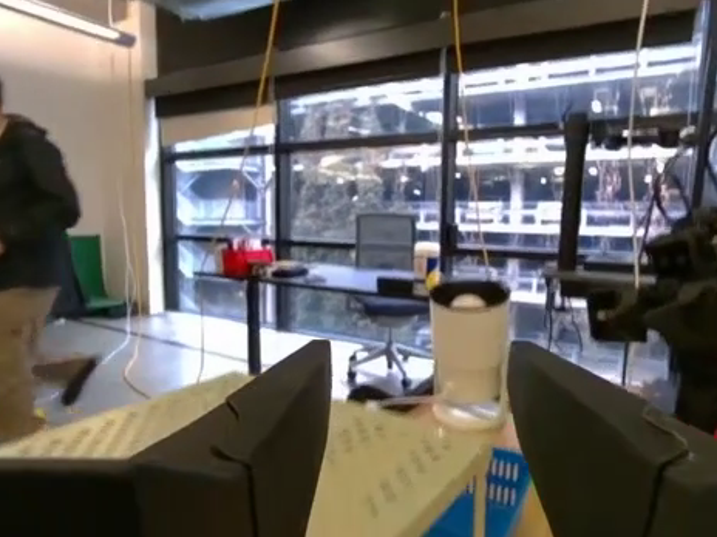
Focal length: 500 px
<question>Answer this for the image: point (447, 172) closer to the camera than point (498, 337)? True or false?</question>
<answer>False</answer>
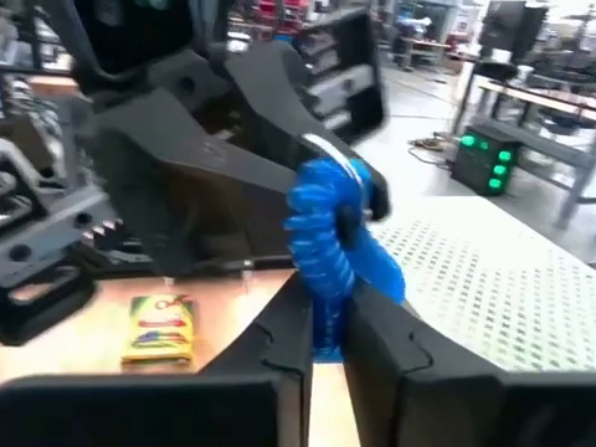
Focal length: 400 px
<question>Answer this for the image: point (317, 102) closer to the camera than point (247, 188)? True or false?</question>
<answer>False</answer>
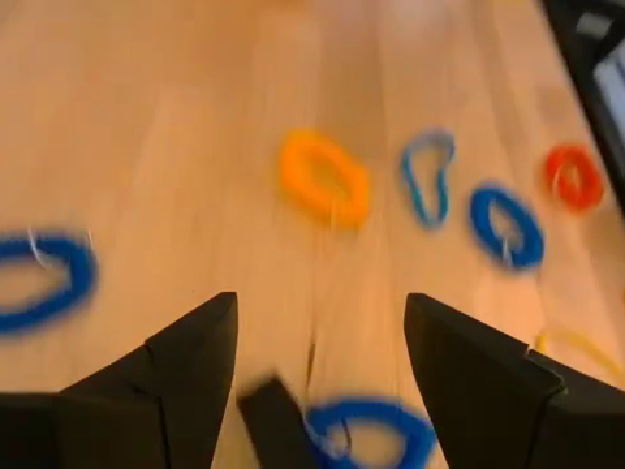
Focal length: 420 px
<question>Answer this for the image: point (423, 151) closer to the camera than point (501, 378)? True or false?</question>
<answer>False</answer>
